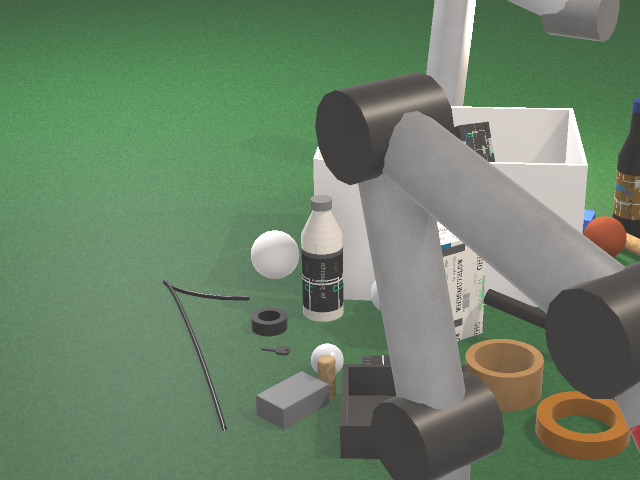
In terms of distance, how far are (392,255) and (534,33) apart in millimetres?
2252

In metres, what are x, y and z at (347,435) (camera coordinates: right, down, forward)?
(0.032, 0.225, 1.316)

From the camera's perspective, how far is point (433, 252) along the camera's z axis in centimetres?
104.6

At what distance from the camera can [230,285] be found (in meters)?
1.750

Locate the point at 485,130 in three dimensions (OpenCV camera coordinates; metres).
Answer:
(0.246, -0.163, 1.703)

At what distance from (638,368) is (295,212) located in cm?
122.8

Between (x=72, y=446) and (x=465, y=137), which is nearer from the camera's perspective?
(x=72, y=446)

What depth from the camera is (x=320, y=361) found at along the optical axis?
4.677ft

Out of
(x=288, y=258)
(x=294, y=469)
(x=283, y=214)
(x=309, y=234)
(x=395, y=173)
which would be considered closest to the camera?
(x=395, y=173)

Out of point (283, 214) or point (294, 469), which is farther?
point (283, 214)

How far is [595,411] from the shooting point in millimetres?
1392

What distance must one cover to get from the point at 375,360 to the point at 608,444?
1.133ft

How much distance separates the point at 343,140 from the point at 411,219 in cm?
9.4

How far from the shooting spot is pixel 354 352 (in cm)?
155.5

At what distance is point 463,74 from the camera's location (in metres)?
1.972

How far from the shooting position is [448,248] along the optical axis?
1.508m

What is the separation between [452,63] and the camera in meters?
1.956
